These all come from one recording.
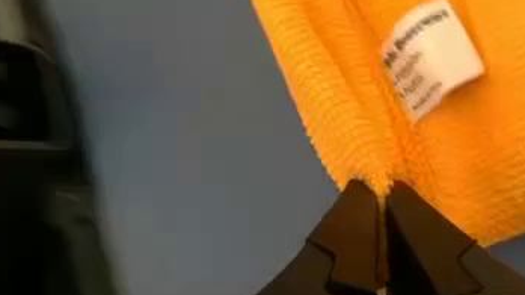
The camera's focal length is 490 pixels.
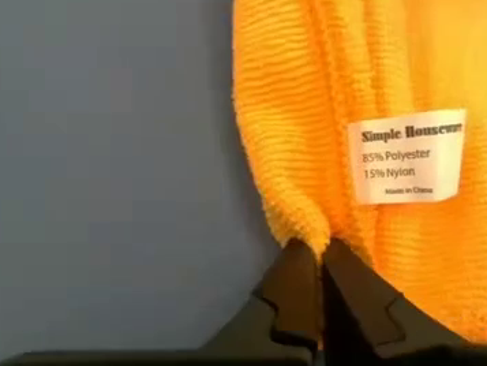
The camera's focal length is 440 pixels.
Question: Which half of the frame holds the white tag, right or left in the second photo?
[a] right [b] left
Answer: a

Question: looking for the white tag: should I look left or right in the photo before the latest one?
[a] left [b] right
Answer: b

